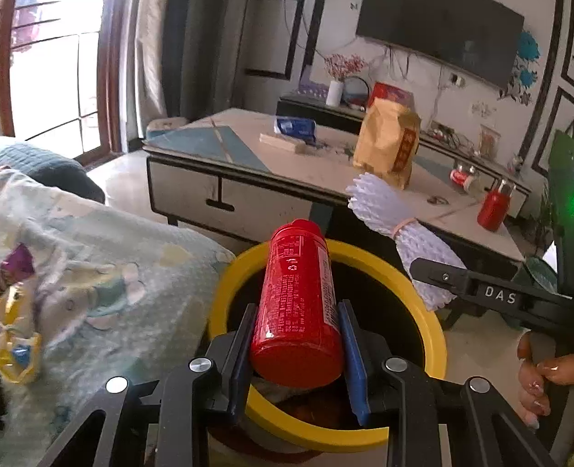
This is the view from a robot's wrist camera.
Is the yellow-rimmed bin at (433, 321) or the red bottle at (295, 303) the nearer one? the red bottle
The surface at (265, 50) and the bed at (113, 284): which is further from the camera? the surface at (265, 50)
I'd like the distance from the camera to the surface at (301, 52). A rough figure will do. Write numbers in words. two hundred centimetres
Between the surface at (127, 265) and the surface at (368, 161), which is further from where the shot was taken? the surface at (368, 161)
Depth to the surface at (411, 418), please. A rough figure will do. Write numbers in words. five centimetres
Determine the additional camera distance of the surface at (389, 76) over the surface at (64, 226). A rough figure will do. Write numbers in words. one hundred fifty-nine centimetres
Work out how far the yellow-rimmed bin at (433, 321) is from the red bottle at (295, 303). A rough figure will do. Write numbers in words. twenty-nine centimetres
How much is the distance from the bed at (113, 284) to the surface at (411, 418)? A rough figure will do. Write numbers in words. twenty-four centimetres
